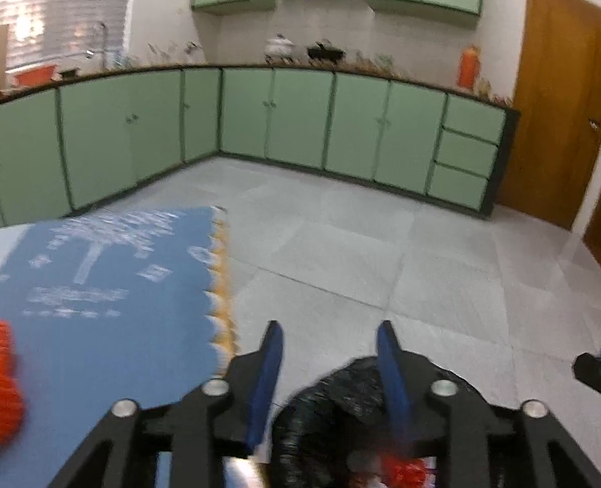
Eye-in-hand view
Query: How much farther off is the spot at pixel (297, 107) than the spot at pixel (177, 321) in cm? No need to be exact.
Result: 181 cm
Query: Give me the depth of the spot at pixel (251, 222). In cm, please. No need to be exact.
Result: 154 cm
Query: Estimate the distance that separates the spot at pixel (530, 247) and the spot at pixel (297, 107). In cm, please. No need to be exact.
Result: 183 cm
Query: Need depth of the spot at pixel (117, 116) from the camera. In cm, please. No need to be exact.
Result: 149 cm
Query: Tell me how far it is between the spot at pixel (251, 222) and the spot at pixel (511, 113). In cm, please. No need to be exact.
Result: 166 cm
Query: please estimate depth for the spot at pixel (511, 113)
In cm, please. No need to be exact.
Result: 145 cm
